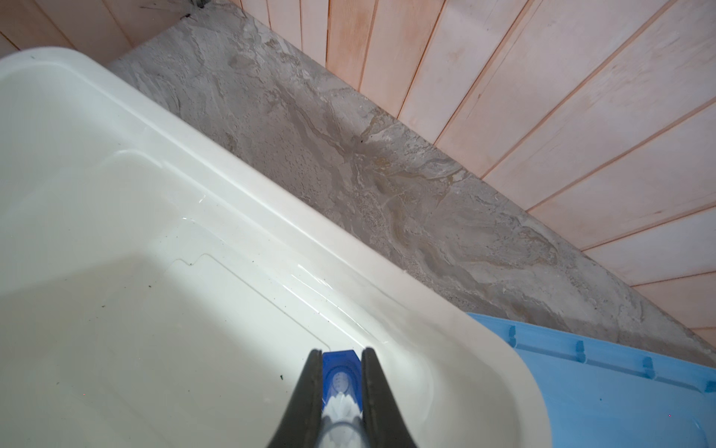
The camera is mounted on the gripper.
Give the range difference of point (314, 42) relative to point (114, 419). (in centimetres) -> The gap is 14.7 centimetres.
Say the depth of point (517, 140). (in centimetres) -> Looks like 28.0 centimetres.
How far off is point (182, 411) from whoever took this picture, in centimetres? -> Roughly 23.2 centimetres.
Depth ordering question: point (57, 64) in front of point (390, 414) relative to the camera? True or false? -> False
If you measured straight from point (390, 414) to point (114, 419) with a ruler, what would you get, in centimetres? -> It's about 29.9 centimetres.
